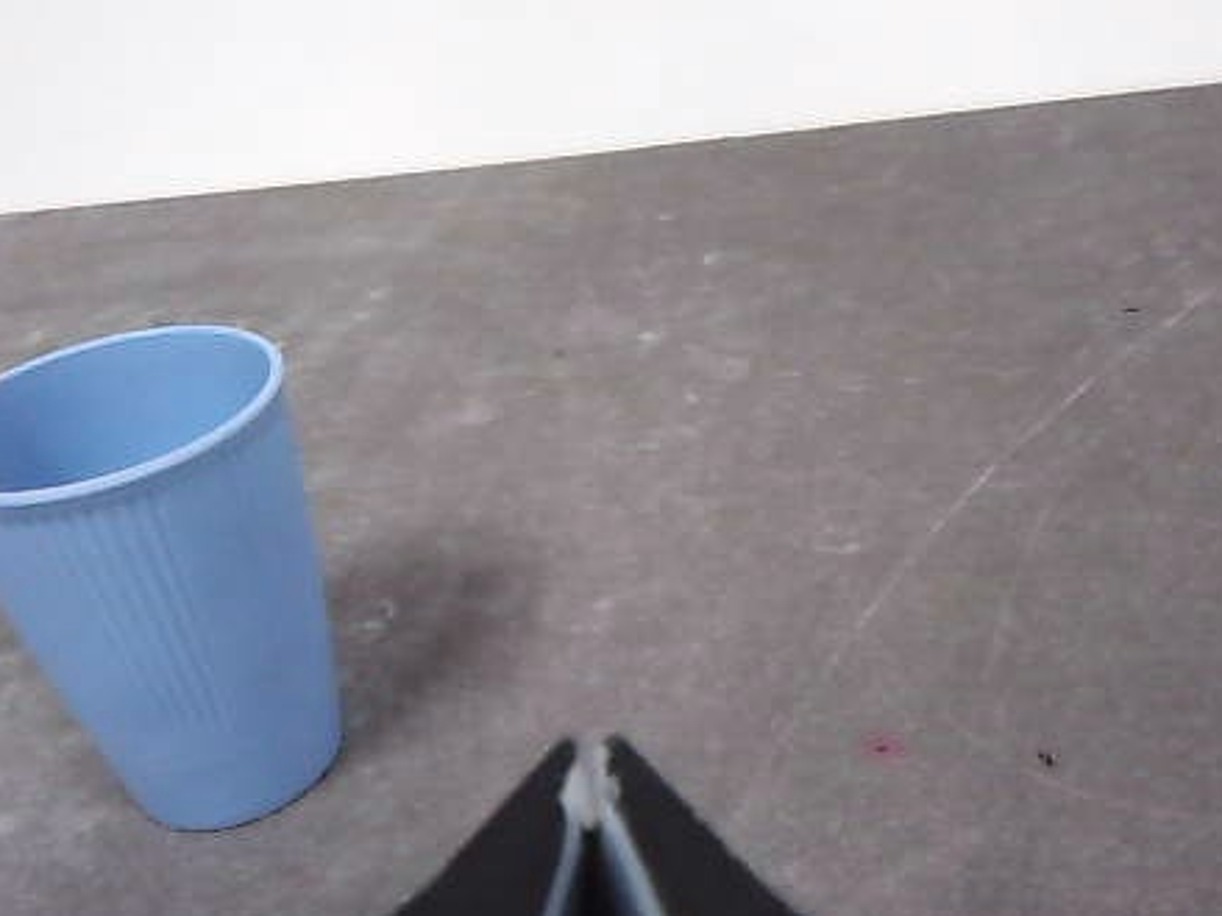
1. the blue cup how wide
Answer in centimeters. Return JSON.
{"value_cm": 7}
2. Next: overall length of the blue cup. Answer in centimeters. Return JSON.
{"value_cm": 12}
